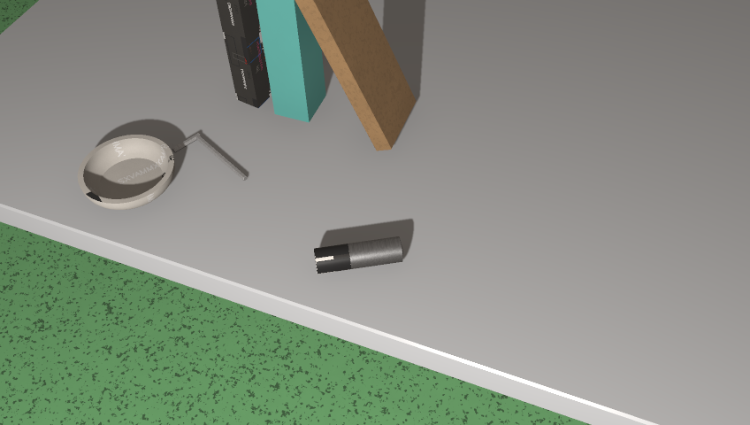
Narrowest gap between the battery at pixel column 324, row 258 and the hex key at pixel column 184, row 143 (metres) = 0.112
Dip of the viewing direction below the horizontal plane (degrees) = 49
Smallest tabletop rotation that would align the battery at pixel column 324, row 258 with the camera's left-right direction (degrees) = 9
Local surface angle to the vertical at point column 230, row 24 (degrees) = 0
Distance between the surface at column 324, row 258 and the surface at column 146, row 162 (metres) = 0.213
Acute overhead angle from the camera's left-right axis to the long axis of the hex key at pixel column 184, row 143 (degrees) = 47
